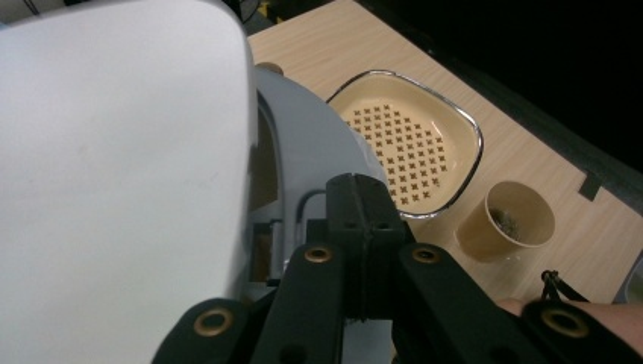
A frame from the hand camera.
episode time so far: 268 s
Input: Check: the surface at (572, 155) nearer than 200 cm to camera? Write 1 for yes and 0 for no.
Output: 1
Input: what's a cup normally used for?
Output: holding drinks
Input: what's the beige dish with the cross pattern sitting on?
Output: the wooden table
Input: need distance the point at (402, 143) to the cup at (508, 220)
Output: Taking depth into account, the point at (402, 143) and the cup at (508, 220) are 16.3 cm apart.
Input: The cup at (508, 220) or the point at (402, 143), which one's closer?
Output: For the point at (402, 143) versus the cup at (508, 220), closer to the camera is the point at (402, 143).
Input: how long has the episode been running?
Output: The episode has been running for 268 s.
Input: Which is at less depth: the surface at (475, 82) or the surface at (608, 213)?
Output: Between the surface at (475, 82) and the surface at (608, 213), the one closer to the camera is the surface at (608, 213).
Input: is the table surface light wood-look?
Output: yes, light wood-look
